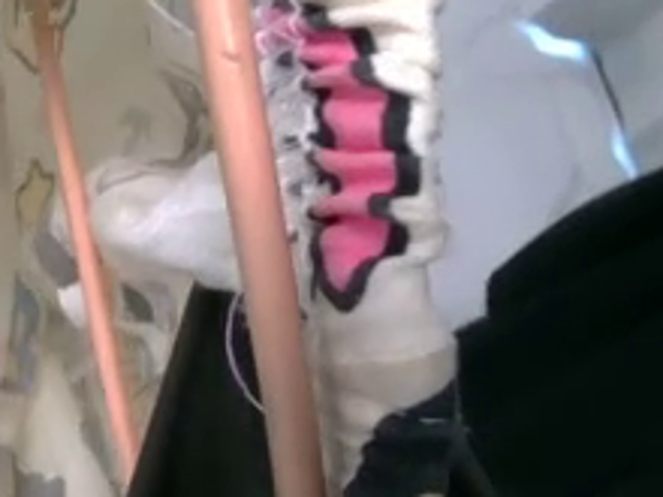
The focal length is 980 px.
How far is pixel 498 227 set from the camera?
1.509 m

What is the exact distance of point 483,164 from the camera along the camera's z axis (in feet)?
5.048

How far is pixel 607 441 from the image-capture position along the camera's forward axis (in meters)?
0.584

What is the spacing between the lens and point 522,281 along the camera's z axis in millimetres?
889

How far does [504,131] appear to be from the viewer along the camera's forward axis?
5.175ft
